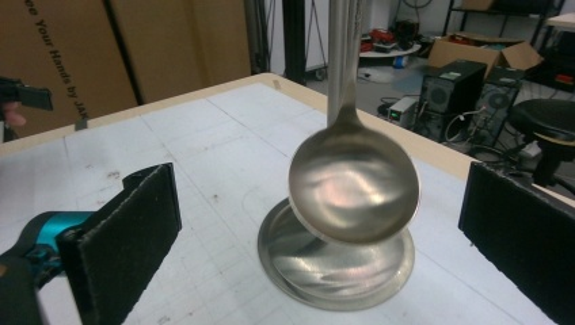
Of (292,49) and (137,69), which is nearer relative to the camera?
(292,49)

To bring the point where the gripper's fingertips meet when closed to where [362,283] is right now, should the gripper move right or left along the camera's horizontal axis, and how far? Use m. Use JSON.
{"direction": "right", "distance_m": 0.053}

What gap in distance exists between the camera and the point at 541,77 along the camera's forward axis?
221.2cm

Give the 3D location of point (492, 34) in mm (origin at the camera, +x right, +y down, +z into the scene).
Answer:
(1752, -1088, 2489)

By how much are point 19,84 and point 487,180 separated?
480mm

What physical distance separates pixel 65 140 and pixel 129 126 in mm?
98

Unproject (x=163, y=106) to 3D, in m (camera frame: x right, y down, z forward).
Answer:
(-0.264, -0.119, 0.628)

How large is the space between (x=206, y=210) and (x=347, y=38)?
0.233 meters

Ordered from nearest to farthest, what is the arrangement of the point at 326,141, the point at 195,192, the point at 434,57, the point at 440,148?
1. the point at 326,141
2. the point at 195,192
3. the point at 440,148
4. the point at 434,57

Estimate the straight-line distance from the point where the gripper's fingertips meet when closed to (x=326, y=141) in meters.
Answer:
0.121

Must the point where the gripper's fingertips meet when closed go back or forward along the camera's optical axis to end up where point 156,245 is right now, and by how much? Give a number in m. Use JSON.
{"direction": "back", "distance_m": 0.033}

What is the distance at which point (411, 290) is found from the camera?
0.785 ft

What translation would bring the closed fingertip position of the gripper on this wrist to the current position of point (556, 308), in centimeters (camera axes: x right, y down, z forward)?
(4.5, 2.3, -5.4)

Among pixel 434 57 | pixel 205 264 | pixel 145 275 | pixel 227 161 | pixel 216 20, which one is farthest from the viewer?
pixel 434 57

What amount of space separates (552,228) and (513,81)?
68.71 inches

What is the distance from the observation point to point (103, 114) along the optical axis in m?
1.731

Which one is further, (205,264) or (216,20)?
(216,20)

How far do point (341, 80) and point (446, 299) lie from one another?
19.1cm

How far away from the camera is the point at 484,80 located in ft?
4.731

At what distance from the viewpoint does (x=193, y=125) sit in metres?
0.505

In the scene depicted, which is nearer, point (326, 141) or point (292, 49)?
point (326, 141)

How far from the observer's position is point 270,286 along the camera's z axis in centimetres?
24.8

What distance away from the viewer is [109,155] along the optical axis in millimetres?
436

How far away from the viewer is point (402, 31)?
9.675ft

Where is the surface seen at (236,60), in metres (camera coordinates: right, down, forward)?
(-0.337, -0.682, 1.969)

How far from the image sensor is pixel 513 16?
2337 millimetres
